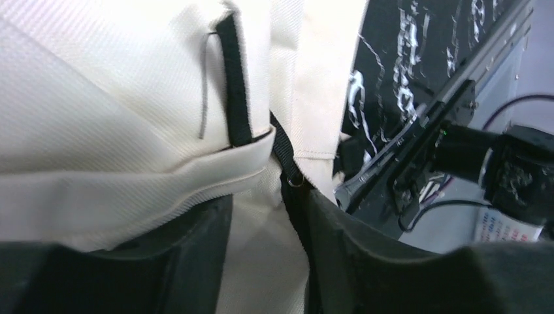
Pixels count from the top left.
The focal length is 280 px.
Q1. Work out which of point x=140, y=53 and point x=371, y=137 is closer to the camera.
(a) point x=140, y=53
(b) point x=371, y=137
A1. a

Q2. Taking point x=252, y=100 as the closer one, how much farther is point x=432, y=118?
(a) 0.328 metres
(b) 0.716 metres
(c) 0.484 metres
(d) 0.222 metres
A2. d

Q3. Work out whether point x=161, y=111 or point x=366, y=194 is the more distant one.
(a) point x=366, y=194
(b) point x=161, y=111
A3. a

